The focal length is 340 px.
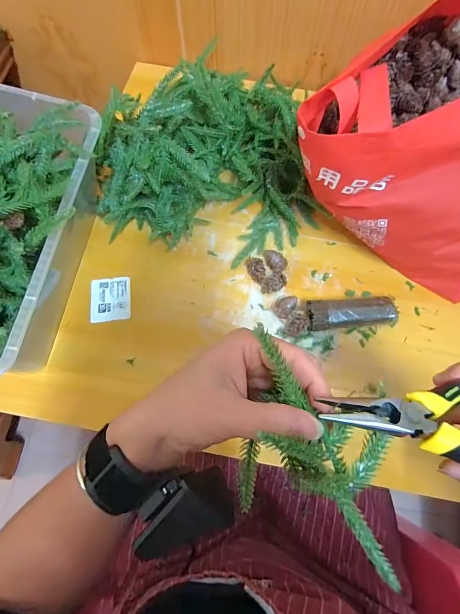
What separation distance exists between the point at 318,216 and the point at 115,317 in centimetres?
31.7

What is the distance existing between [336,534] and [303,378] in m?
0.316

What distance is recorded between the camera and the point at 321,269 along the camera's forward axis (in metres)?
0.459

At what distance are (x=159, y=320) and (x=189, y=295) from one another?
0.050 meters

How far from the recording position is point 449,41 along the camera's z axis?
1.257 feet

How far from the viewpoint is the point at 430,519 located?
0.767 metres

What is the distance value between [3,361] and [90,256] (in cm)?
21.8

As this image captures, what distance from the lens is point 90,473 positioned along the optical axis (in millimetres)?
224

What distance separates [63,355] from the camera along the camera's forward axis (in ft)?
1.377

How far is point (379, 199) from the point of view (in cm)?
35.0

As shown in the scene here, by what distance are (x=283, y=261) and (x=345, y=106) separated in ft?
0.634

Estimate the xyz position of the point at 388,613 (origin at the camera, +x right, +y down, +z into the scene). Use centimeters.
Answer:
(17.3, 33.0, 36.6)

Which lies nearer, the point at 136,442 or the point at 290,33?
the point at 136,442

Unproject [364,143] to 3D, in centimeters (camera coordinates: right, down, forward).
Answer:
(11.3, -13.7, 27.6)

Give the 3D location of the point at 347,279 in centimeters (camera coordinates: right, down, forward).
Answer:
(16.0, -3.8, 45.1)

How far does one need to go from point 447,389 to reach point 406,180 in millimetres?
226

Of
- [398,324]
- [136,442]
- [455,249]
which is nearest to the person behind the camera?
[136,442]

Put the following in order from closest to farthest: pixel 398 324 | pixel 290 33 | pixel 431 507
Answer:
pixel 398 324
pixel 290 33
pixel 431 507

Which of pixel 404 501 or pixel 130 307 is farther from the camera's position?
pixel 404 501

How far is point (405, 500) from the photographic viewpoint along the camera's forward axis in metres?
0.817

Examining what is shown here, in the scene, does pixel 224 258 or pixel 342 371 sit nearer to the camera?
pixel 342 371

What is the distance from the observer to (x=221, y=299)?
44.3 centimetres

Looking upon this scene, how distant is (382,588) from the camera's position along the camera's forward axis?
0.377 meters
